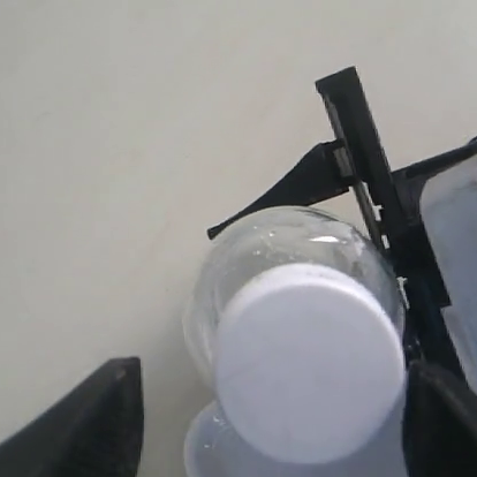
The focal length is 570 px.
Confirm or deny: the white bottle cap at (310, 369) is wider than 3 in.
no
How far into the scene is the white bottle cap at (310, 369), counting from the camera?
Its depth is about 9.8 cm.
